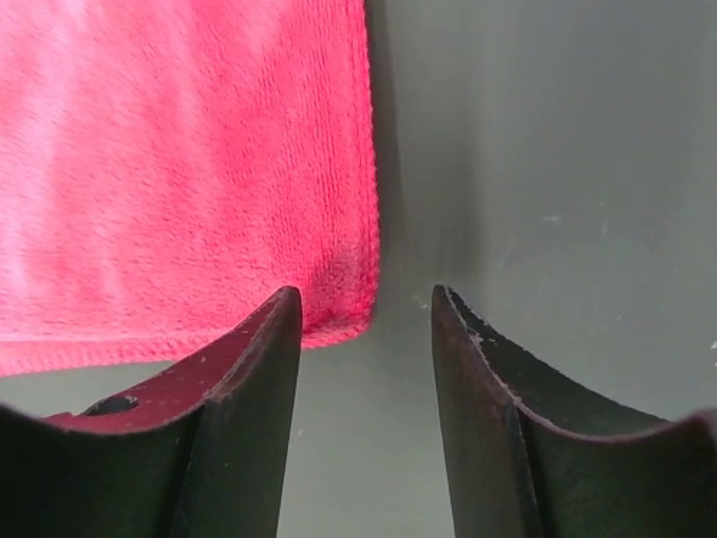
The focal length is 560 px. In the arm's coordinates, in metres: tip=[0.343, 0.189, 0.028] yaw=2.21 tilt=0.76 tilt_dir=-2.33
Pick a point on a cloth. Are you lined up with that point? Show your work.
Cloth: at (148, 151)
Spot straight below the gripper: (371, 289)
Offset right in the image: about -0.065 m
Offset up in the image: about 0.037 m
Image right, in the arm's axes = (cos(yaw), sin(yaw)) = (cos(2.21), sin(2.21)) = (-0.597, 0.803)
Image up, in the arm's axes = (-sin(yaw), cos(yaw)) = (-0.803, -0.597)
Move = offset right * image right + offset up * image up = -0.065 * (-0.597, 0.803) + 0.037 * (-0.803, -0.597) = (0.009, -0.074) m
Goal = tip + move = (0.343, 0.189) + (0.009, -0.074) = (0.352, 0.115) m
Distance to move = sqrt(0.009^2 + (-0.074)^2) = 0.075 m
Lined up (within 0.02 m)? 0.075 >= 0.02, so no
